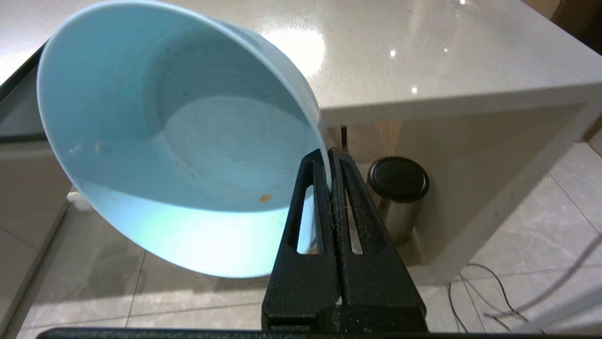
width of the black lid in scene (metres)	0.200
